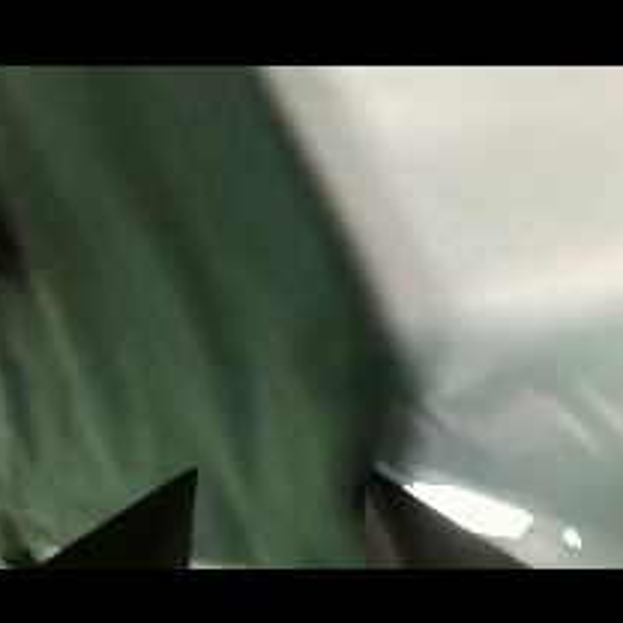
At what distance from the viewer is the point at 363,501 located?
205 millimetres

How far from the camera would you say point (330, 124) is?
15.1cm

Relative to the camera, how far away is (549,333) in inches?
5.34

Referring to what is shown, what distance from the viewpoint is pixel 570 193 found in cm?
11.9

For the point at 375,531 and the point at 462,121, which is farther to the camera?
the point at 375,531

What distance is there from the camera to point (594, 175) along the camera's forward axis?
11.6 centimetres

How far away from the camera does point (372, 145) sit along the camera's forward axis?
5.72 inches

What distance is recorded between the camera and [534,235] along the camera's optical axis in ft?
0.418

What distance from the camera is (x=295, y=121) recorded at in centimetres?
15.9

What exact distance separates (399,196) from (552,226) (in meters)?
0.034

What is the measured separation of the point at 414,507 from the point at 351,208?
0.072 m

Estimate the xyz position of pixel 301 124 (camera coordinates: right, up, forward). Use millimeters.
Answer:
(-2, 42, 158)

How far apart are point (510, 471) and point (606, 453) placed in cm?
2.6

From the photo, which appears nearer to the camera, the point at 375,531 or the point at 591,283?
the point at 591,283

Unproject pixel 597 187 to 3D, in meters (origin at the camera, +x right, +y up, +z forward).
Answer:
(0.047, 0.020, 0.117)

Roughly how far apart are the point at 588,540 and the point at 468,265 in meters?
0.065

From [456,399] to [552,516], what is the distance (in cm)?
3.3

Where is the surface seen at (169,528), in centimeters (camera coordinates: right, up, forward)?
(-3.3, -5.0, 15.3)

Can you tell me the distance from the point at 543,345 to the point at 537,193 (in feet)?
0.105

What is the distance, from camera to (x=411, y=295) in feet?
0.518
